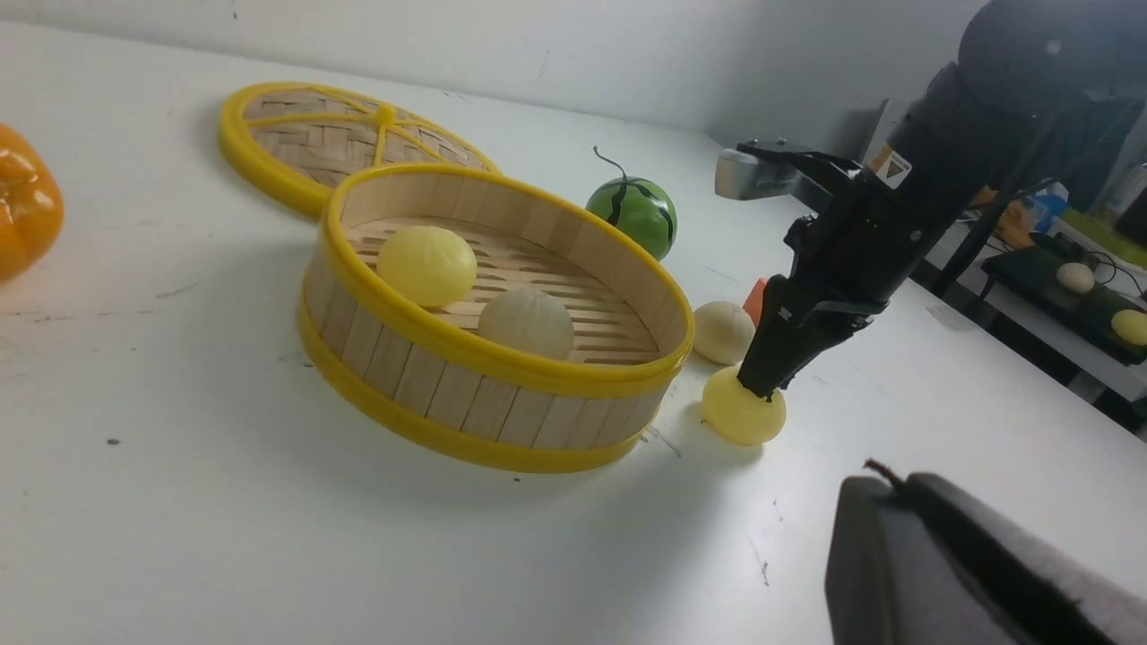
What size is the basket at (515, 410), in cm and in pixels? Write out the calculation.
Actual size ≈ 19.9 cm
Opposite edges: (316, 247), (662, 395)
Size in the image = √((662 − 316)² + (395 − 247)²) = 376 px
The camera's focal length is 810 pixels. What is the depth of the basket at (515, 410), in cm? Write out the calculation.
Depth = focal length × actual size / size in the image = 810 × 19.9 / 376 = 42.9 cm
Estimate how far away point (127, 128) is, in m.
0.546
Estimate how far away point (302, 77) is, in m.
0.753
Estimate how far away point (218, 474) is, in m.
0.343
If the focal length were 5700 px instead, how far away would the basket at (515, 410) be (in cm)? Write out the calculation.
Depth = focal length × actual size / size in the image = 5700 × 19.9 / 376 = 301.7 cm
